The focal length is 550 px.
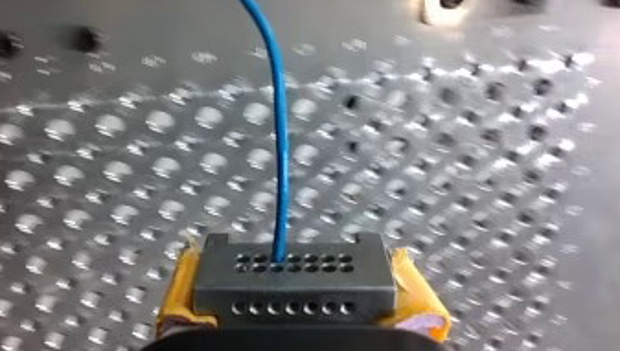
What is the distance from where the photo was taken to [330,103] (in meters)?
0.231

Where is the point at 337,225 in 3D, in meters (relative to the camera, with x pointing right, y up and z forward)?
(0.012, -0.023, 0.250)

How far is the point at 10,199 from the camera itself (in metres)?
0.228

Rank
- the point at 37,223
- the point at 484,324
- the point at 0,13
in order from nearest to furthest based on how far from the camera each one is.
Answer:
the point at 0,13 < the point at 37,223 < the point at 484,324

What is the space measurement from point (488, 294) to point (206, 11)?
0.184 m

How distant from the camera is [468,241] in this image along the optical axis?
0.857ft

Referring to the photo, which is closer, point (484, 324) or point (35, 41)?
point (35, 41)

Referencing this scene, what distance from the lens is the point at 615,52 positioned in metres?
0.239

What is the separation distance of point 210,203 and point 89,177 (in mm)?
52

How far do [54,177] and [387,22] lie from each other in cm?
15.0

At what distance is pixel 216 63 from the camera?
22.0cm

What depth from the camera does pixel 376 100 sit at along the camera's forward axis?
0.766ft

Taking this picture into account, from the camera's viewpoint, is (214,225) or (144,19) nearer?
(144,19)

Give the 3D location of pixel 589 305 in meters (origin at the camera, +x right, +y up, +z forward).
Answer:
(0.139, -0.065, 0.282)

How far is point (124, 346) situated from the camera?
25.8cm

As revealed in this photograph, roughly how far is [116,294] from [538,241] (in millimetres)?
197

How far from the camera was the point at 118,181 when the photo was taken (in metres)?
0.231

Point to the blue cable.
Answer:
[278,138]
